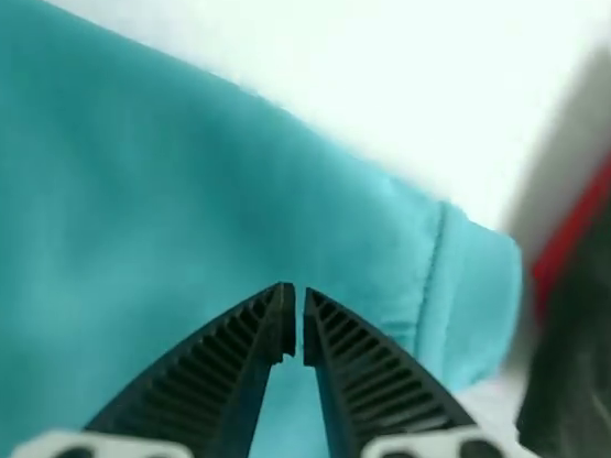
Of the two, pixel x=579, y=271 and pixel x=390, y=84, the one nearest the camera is pixel x=579, y=271.
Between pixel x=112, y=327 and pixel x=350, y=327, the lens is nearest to pixel x=350, y=327.
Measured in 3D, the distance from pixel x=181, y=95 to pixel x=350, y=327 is 9.7 cm.
